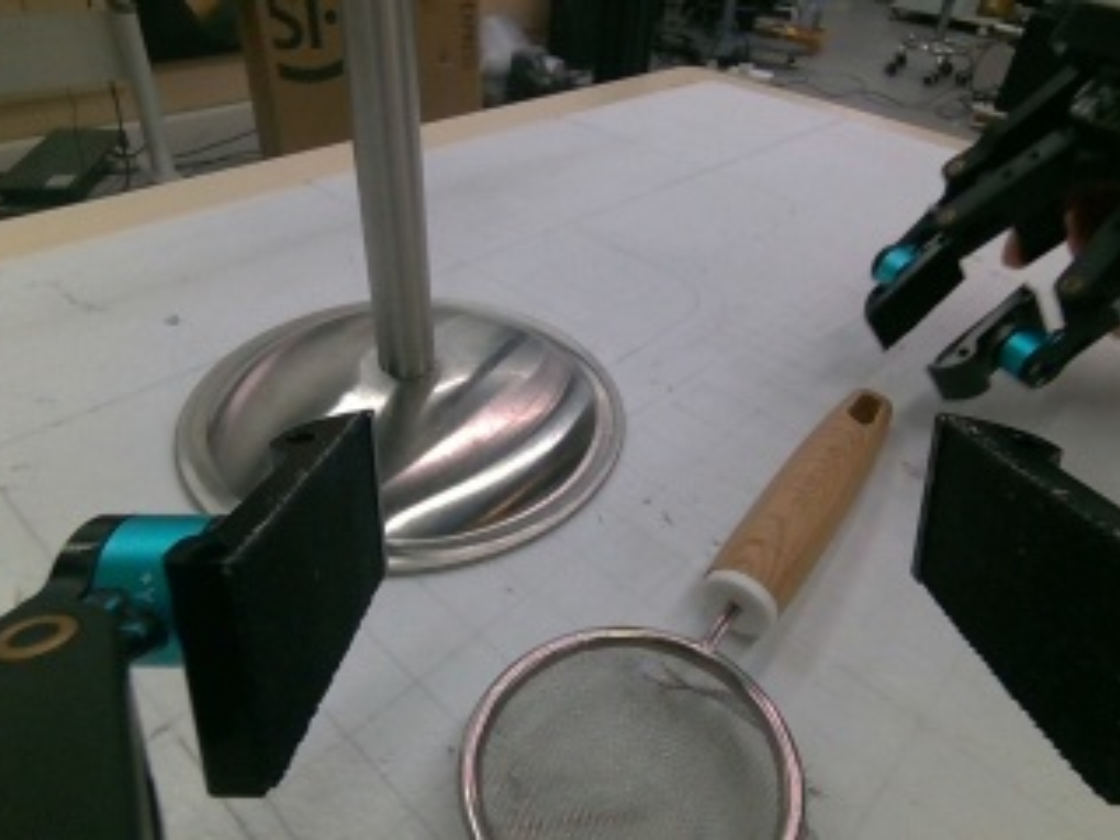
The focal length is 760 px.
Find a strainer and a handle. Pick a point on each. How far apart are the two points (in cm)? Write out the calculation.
Strainer: at (624, 736), depth ≈ 17.7 cm
Handle: at (764, 561), depth ≈ 19.6 cm
Difference across the image ≈ 5.3 cm
Depth difference = 19.6 - 17.7 = 1.9 cm
Total distance = √(difference across the image² + depth difference²) = √(5.3² + 1.9²) = 5.6 cm
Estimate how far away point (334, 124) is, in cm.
176.3
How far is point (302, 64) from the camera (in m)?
1.648
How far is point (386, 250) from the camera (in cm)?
22.3
